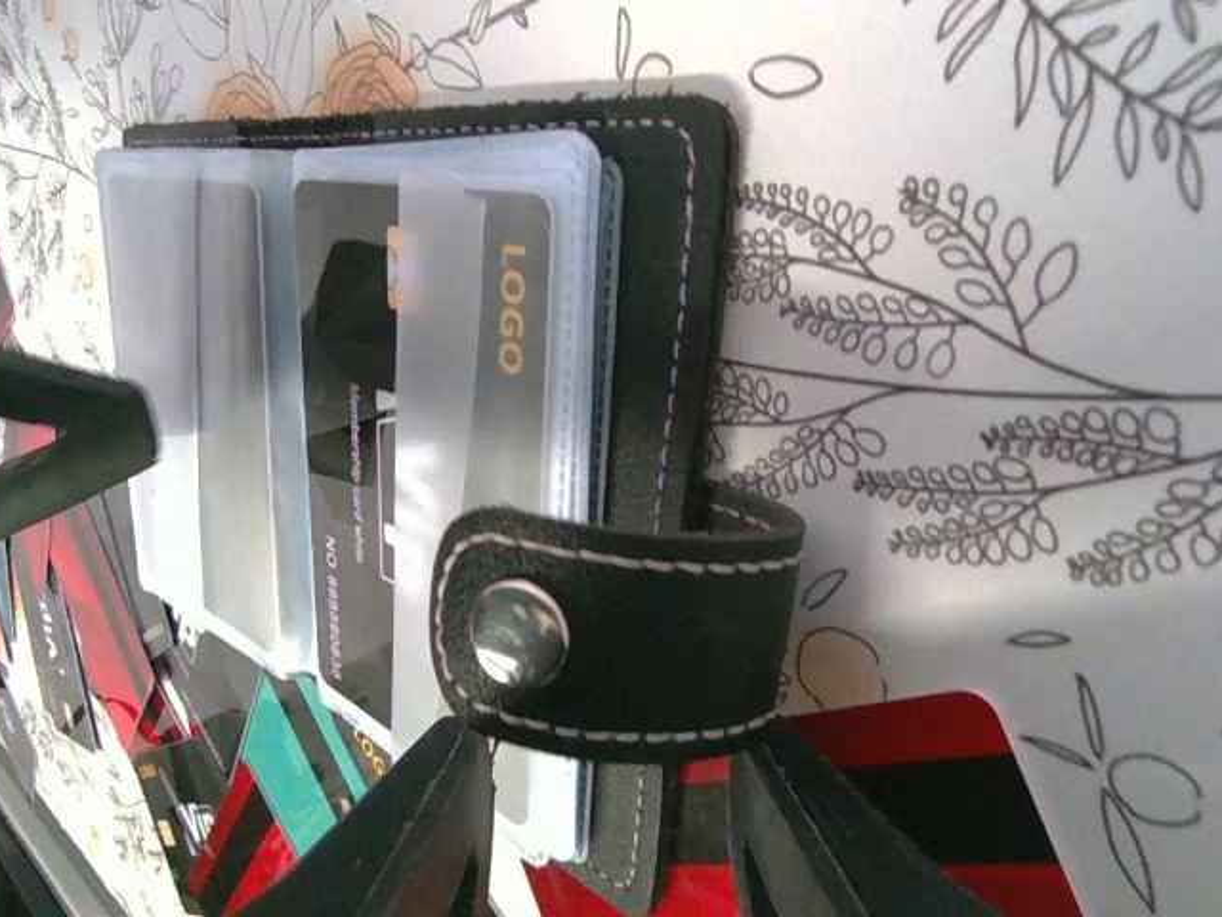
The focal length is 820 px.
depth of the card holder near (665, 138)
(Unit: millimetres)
That's 84 mm.

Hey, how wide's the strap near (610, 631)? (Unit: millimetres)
Something like 20 mm.

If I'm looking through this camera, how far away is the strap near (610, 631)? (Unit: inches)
That's 2.7 in.

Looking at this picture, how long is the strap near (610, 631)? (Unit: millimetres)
I'd guess 32 mm.

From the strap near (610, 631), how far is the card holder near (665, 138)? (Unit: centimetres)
That's roughly 5.0 cm.

